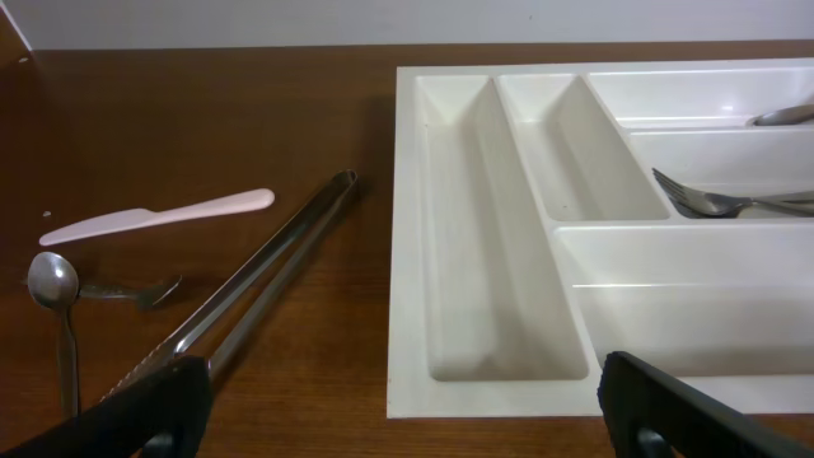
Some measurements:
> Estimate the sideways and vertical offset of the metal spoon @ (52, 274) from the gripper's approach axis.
left: 23.2 cm, down: 7.1 cm
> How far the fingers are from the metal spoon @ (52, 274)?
28.8 cm
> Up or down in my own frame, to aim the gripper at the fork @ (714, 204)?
down
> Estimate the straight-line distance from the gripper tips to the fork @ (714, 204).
33.8 cm
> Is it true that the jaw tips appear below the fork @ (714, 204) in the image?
yes
